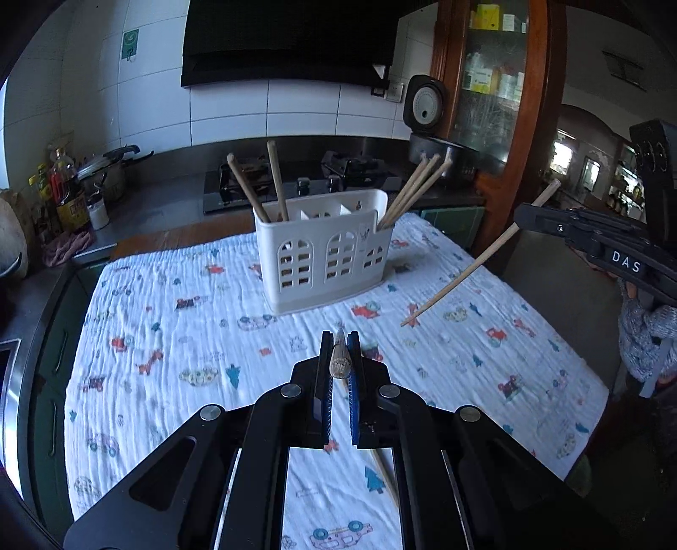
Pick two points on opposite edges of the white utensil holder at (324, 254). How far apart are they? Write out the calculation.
True span ≈ 15.7 cm
Edges: (317, 195), (334, 302)
Apparent span = sqrt((334 - 317)^2 + (302 - 195)^2) = 108 px
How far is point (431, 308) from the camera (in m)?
0.394
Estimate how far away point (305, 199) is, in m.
0.341
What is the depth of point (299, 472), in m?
0.193
